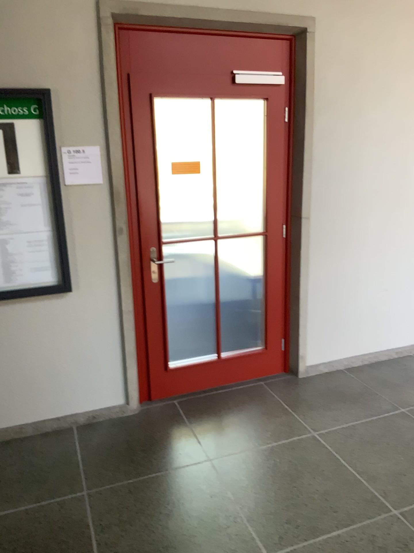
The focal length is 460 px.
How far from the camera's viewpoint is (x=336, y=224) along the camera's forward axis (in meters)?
3.36

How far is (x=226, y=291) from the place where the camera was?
127 inches

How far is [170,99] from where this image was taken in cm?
280

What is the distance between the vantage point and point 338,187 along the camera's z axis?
3.30 m

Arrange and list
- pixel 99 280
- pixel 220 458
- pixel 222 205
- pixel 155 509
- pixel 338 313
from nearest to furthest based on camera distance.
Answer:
pixel 155 509 → pixel 220 458 → pixel 99 280 → pixel 222 205 → pixel 338 313

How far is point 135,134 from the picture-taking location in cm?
274

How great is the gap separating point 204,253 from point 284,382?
115cm

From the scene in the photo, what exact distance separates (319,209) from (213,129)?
96 cm

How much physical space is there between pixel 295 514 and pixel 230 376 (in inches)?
51.3

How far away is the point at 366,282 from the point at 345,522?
1904mm

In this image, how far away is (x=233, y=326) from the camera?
130 inches

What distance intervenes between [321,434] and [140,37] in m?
2.56

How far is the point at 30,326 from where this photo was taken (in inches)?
108

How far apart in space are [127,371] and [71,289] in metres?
0.67

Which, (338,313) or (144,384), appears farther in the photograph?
(338,313)

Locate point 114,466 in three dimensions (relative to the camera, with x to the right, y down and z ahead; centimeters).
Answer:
(-50, 107, 252)

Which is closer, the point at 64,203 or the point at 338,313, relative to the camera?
the point at 64,203

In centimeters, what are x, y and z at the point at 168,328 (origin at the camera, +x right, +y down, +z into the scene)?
(-26, 39, 313)

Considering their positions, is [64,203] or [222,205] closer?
[64,203]

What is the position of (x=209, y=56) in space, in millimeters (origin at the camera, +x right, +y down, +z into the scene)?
(19, -1319, 2848)

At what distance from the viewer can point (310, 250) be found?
131 inches

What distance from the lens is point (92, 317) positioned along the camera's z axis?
287 cm

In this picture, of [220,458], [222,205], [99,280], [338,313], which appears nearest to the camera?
[220,458]
